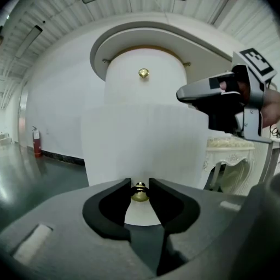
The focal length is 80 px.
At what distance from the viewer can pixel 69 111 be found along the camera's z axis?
0.772 m

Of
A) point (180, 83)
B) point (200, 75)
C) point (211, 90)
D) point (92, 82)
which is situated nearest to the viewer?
point (211, 90)

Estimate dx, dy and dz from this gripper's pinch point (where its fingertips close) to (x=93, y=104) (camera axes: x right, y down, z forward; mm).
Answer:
(-488, -408, 630)

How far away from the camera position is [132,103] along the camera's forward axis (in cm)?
20.0

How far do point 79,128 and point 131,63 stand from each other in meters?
0.877

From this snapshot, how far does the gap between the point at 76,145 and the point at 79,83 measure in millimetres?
717

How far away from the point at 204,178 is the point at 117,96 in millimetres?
383

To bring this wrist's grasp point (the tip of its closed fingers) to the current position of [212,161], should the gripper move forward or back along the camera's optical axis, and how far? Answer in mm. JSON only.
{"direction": "forward", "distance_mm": 111}

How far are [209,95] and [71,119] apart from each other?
3.724 ft

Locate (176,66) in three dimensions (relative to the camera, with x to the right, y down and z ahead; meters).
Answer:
(0.117, -0.240, 0.203)

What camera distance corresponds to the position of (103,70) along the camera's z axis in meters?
0.299

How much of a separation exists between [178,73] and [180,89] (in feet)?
0.534

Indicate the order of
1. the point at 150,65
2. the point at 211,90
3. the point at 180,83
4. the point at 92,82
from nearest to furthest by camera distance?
the point at 211,90 < the point at 150,65 < the point at 180,83 < the point at 92,82

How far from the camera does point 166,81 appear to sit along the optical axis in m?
0.196

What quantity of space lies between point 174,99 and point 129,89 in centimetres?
12.7

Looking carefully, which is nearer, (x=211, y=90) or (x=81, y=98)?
(x=211, y=90)

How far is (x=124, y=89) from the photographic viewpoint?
20.0 cm

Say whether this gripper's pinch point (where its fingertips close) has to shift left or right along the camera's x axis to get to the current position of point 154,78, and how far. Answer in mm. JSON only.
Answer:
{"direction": "right", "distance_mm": 26}

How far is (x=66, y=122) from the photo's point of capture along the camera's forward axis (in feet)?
2.595

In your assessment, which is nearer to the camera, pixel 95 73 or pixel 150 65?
pixel 150 65

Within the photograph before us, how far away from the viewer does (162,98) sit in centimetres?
19.9

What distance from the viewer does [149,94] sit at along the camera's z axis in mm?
194

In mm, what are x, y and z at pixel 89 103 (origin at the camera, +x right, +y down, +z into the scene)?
(-518, -374, 742)

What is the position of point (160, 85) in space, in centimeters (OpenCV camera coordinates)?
(5.4, -14.7, 19.4)

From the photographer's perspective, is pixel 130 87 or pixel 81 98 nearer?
pixel 130 87

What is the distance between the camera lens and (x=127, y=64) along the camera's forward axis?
0.188 m

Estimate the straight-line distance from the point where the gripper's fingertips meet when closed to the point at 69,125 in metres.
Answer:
1.093
